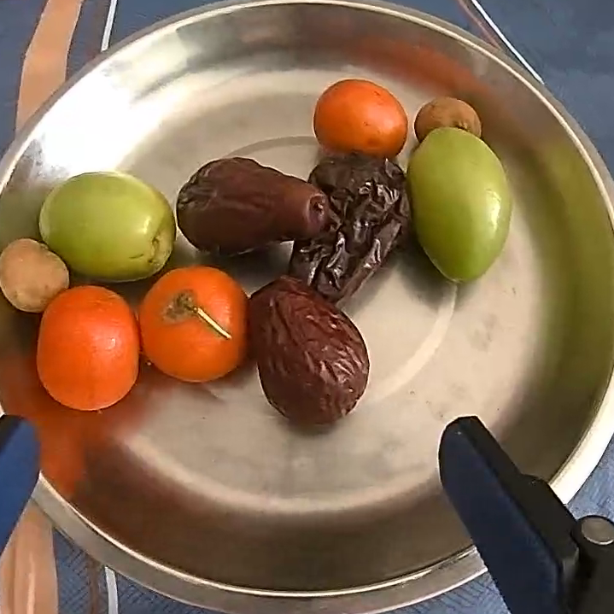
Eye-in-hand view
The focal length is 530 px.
Looking at this photo, what's the depth of the metal plate at (193, 489)?
The depth is 157 millimeters.
Farther one, the wrinkled dark date at (312, 354) or the small brown round fruit at (32, 273)?
Looks like the small brown round fruit.
To grasp the wrinkled dark date at (312, 354), what opening width is needed?
Something like 31 millimeters.
